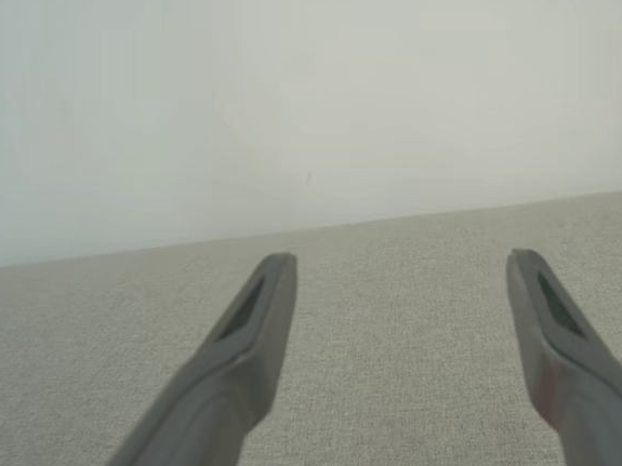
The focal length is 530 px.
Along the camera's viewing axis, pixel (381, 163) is 645 millimetres out.
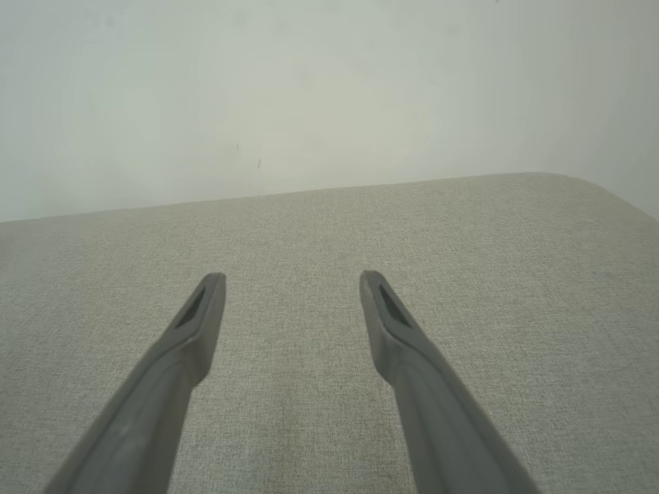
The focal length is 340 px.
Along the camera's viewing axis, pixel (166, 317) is 256 millimetres out.
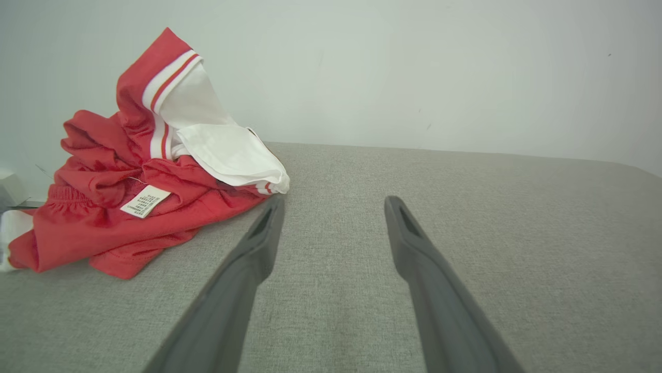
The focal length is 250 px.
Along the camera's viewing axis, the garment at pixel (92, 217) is 202 millimetres out.
